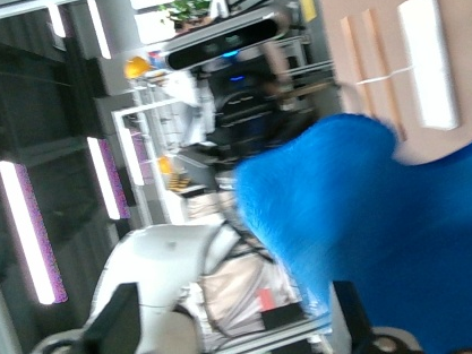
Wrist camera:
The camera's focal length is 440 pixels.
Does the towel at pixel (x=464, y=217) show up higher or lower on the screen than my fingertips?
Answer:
higher
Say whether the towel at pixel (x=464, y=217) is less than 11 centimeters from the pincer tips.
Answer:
no
